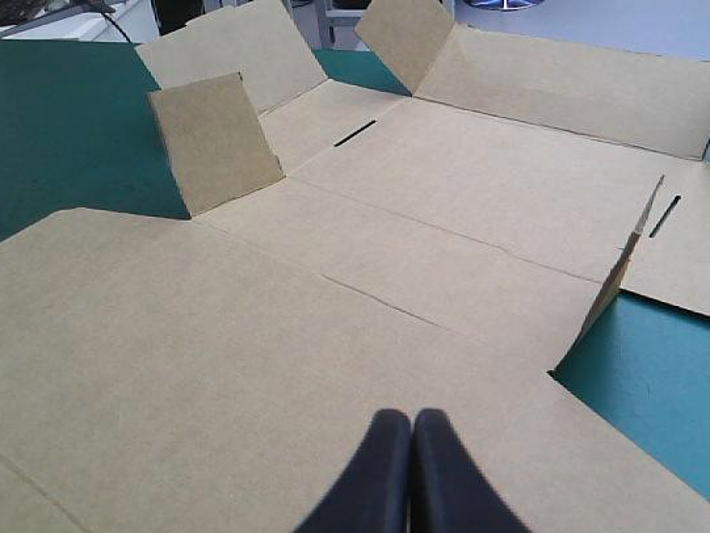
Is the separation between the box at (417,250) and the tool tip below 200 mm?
no
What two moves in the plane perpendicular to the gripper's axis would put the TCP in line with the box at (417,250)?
right: 8 mm and down: 61 mm
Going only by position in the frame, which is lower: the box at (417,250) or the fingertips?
the fingertips
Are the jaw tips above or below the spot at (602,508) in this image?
above
